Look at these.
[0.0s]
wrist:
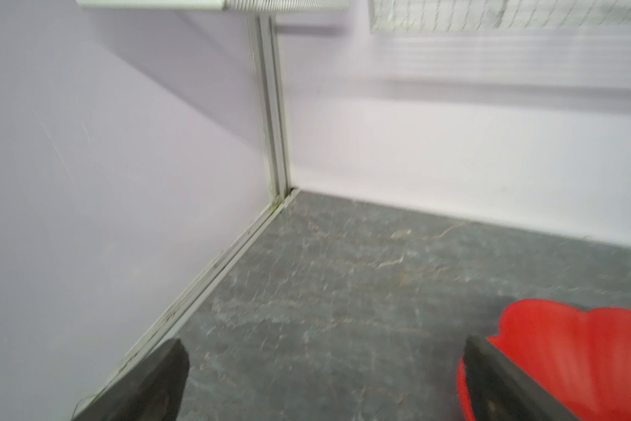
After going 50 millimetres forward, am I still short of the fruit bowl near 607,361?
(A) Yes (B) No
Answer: A
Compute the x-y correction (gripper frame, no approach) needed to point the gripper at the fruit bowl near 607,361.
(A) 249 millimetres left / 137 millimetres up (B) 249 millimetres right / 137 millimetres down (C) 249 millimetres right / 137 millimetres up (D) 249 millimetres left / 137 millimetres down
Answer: B
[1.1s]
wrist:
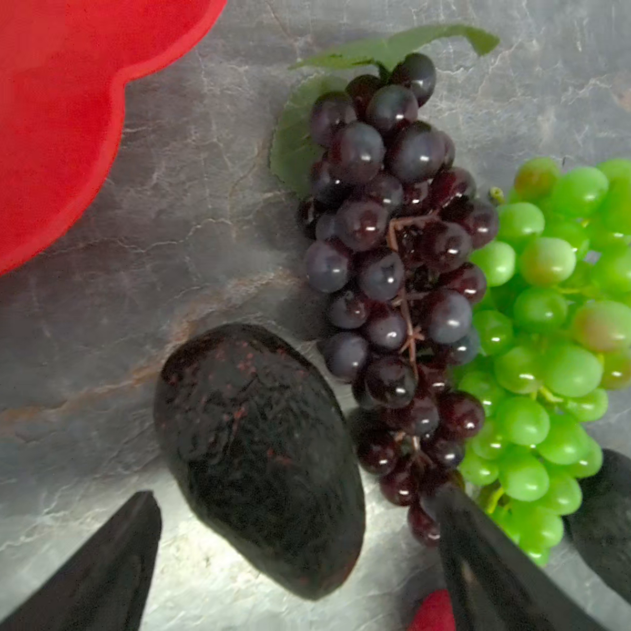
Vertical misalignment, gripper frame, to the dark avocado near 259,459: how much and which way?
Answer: 14 millimetres up
